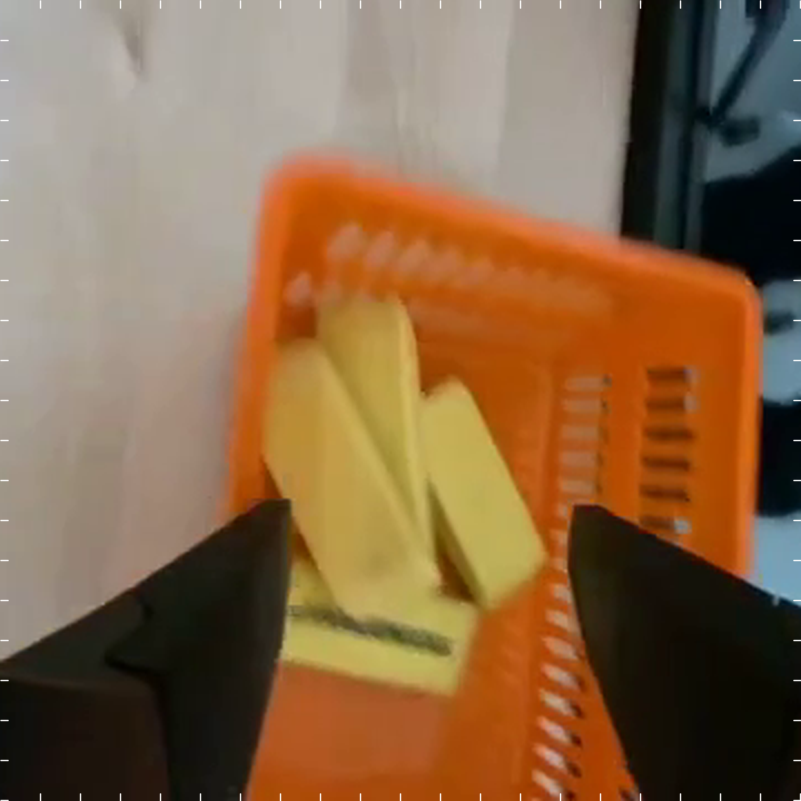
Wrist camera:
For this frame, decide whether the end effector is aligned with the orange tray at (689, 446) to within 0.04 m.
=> no
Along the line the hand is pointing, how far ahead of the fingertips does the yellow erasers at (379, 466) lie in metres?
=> 0.040 m
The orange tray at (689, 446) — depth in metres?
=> 0.171 m
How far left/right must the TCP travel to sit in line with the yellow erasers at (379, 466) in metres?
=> 0.006 m to the left
